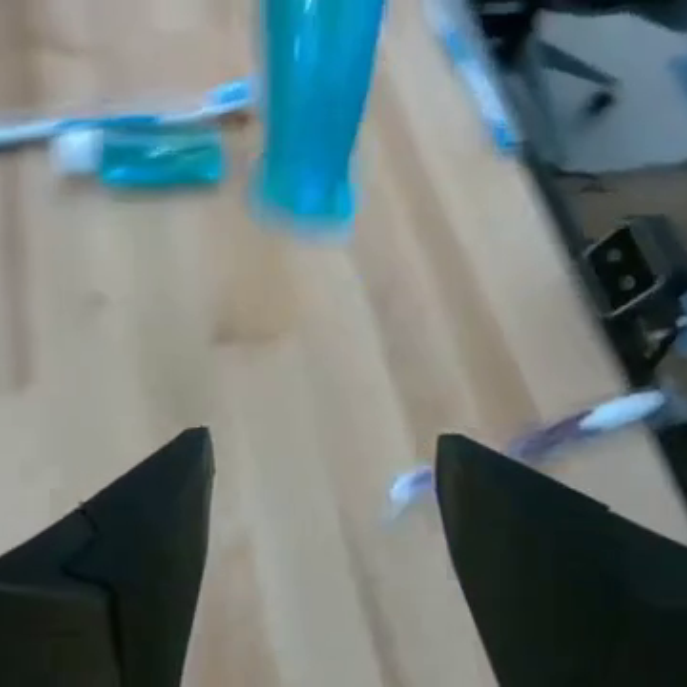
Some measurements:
**Question:** For a time-of-flight sensor at the lens, would the small teal bottle at pixel (x=159, y=155) or the teal tube return its echo later? Answer the small teal bottle at pixel (x=159, y=155) or the teal tube.
**Answer:** the small teal bottle

**Question:** If you're looking at the teal tube in the image and want to look at the small teal bottle at pixel (x=159, y=155) next, which way do you shift your gaze, right or left?
**Answer:** left

**Question:** If the image were flipped so that up becomes down, which side of the teal tube would the small teal bottle at pixel (x=159, y=155) be on, left or right?
**Answer:** left

**Question:** If depth is the z coordinate along the optical axis, pointing away from the lens, is the depth of the teal tube higher than that of the small teal bottle at pixel (x=159, y=155)?
**Answer:** no

